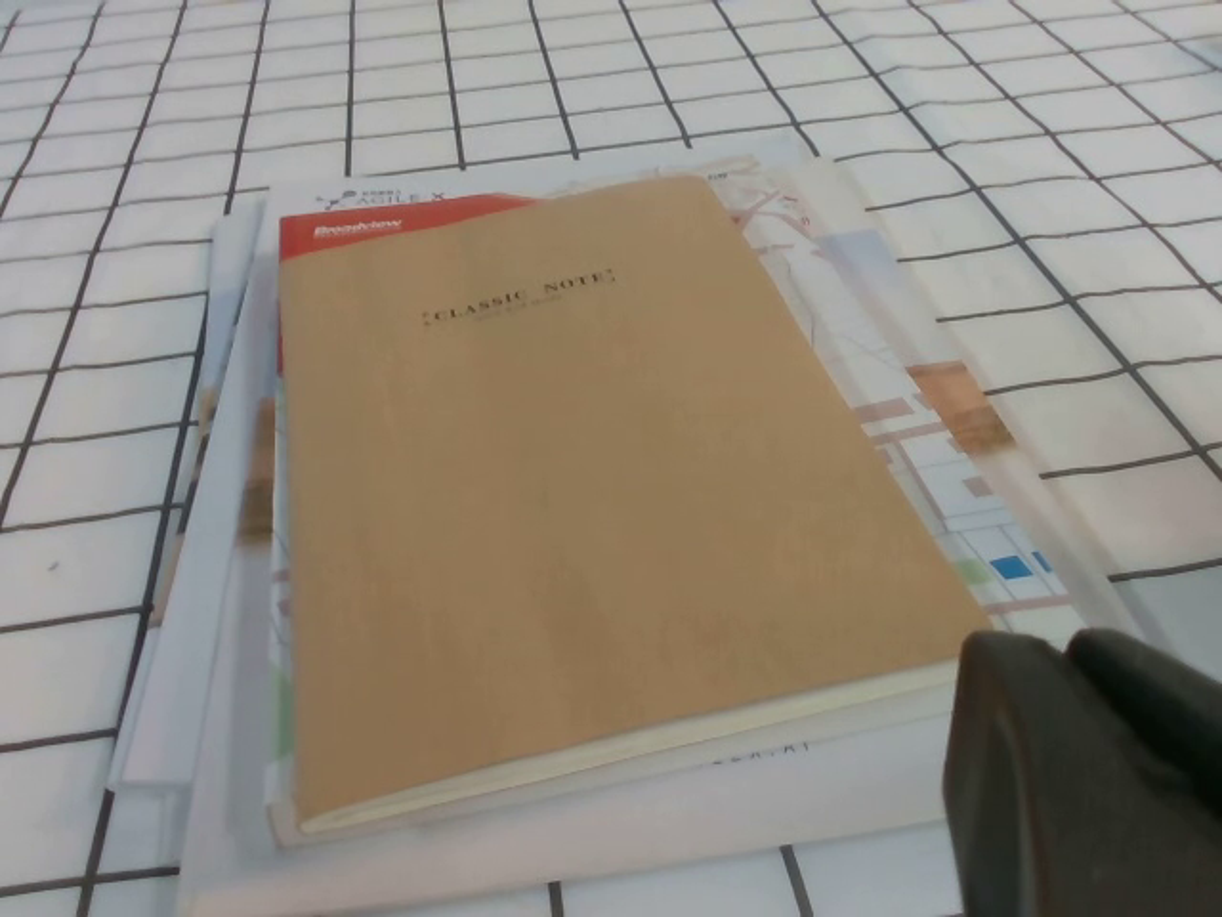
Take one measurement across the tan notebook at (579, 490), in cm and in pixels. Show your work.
Actual span ≈ 13.8 cm
Opposite edges: (295, 551), (861, 431)
Apparent span = √((861 − 295)² + (551 − 431)²) = 579 px
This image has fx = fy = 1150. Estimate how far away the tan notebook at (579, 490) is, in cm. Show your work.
Distance from the camera = focal length × actual span / apparent span = 1150 × 13.8 / 579 = 27.4 cm
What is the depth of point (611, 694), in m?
0.23
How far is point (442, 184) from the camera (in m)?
0.47
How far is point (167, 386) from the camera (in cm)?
37.7
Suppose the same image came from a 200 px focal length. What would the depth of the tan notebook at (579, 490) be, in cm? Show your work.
Distance from the camera = focal length × actual span / apparent span = 200 × 13.8 / 579 = 4.8 cm
